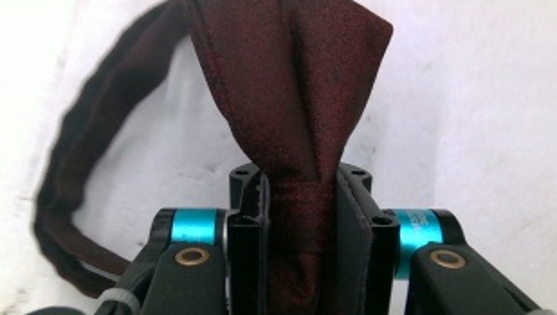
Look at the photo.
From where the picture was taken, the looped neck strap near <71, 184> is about 5 in away.
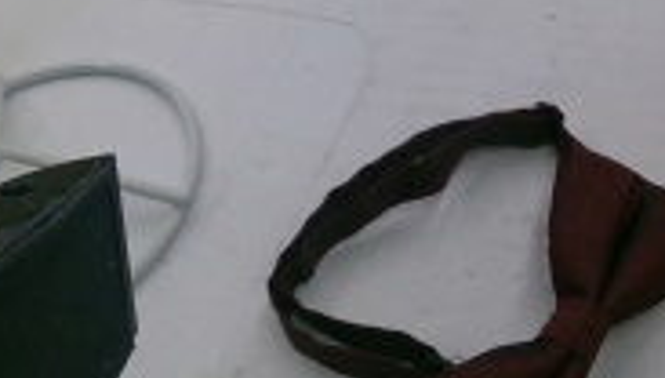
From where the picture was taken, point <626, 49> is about 12 in away.
